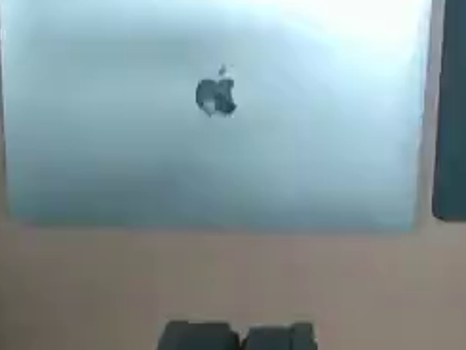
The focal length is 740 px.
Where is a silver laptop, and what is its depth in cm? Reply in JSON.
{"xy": [196, 82], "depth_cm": 53.4}
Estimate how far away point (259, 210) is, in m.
0.56
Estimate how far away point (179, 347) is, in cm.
13.3
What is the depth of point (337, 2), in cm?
52.5
